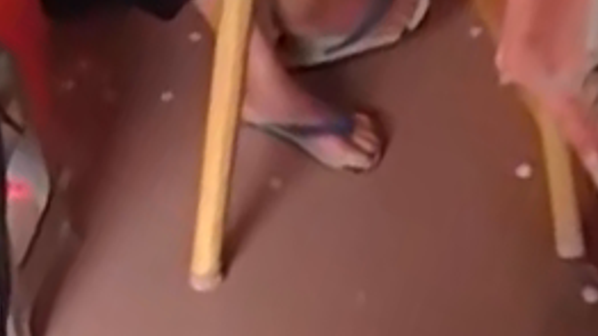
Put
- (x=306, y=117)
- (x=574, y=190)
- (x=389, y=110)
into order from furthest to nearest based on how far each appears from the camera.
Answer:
1. (x=389, y=110)
2. (x=306, y=117)
3. (x=574, y=190)

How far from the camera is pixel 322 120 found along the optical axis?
71.89 inches

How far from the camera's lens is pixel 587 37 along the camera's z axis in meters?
1.334

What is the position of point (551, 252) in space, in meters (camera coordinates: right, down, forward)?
(0.324, 0.109, 1.714)

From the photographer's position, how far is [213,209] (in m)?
1.515

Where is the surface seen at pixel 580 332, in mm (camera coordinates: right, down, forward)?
(368, 215, 1738)

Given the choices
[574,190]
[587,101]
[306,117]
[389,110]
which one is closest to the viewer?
[587,101]

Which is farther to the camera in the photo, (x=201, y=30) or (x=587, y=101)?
(x=201, y=30)

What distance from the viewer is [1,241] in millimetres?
1370

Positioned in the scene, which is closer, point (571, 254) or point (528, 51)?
point (528, 51)

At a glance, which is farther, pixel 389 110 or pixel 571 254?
pixel 389 110

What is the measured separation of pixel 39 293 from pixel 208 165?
268 mm

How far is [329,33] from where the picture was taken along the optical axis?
197.9cm

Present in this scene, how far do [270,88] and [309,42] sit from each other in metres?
0.182

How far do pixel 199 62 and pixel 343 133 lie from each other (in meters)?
0.238

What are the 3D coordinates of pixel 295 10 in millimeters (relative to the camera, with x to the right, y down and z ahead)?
(-5, -219, 1852)

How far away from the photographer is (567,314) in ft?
5.695

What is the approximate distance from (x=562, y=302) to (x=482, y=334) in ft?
0.648

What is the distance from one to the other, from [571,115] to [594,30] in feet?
0.629

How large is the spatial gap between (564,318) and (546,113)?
32.4 centimetres

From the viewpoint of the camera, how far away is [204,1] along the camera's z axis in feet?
5.492

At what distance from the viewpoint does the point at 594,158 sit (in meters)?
1.517

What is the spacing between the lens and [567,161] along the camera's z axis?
157.0 centimetres
